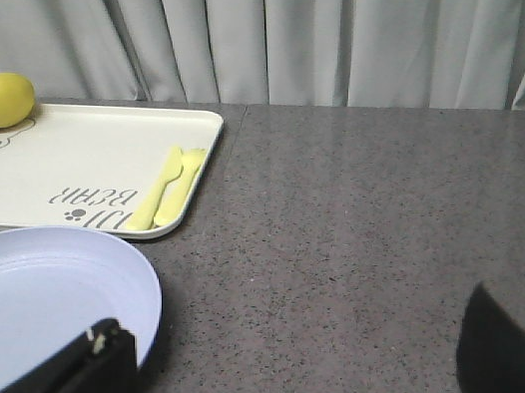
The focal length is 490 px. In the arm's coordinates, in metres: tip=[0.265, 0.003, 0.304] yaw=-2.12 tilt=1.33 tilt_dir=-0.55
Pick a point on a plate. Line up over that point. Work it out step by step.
Plate: pixel (41, 281)
Spot straight below the gripper: below the image
Error right in the image: about -0.210 m
Error up in the image: about 0.227 m
Image right, in the arm's axes = (cos(yaw), sin(yaw)) = (cos(-2.12), sin(-2.12)) = (-0.522, -0.853)
Image up, in the arm's axes = (-sin(yaw), cos(yaw)) = (0.853, -0.522)
Move = error right * image right + error up * image up = -0.210 * (-0.522, -0.853) + 0.227 * (0.853, -0.522) = (0.303, 0.061) m
New position = tip + move = (0.265, 0.003) + (0.303, 0.061) = (0.568, 0.064) m
Distance to move = sqrt(0.303^2 + 0.061^2) = 0.309 m
Lined up before the move (within 0.02 m)? 0.309 >= 0.02, so no
